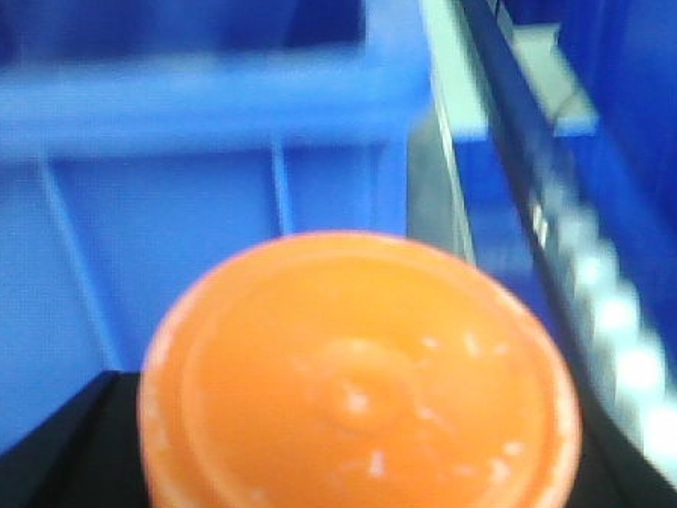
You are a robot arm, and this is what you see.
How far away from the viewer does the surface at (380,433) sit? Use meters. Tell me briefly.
From the lens, the surface at (380,433) is about 0.077 meters away.

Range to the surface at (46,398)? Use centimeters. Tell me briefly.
Measured from the camera, the surface at (46,398) is 26.9 centimeters away.

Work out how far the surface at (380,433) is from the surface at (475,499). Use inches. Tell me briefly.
Measured point to point, the surface at (380,433) and the surface at (475,499) are 0.4 inches apart.

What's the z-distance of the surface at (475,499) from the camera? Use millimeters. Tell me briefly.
The distance from the camera to the surface at (475,499) is 73 millimeters.

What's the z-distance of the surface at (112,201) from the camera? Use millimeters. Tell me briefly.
Relative to the camera, the surface at (112,201) sits at a depth of 212 millimeters.

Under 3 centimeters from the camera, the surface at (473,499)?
no

